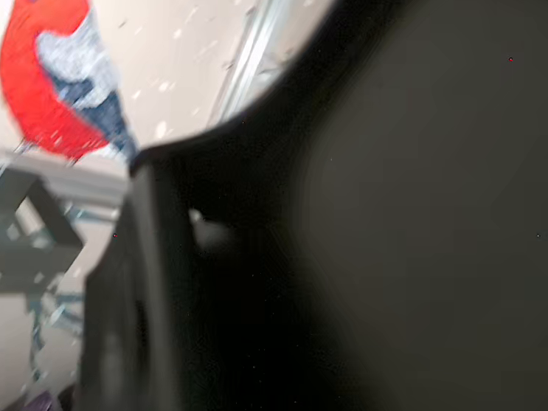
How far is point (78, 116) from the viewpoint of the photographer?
0.639m

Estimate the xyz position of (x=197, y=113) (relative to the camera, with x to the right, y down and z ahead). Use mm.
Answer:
(-138, -154, 888)

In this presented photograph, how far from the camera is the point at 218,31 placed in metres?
0.850

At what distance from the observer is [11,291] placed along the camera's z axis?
1.477 ft

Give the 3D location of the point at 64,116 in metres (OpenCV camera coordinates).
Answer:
(-0.277, -0.108, 0.616)

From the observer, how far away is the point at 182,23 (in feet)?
2.480

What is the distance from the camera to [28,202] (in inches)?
21.53

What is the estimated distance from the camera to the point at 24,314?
701mm

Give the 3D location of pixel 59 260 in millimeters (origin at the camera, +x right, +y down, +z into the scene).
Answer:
(-212, 54, 473)

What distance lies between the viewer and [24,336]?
2.354 feet

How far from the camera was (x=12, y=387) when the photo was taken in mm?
734

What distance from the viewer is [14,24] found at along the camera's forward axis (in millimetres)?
498
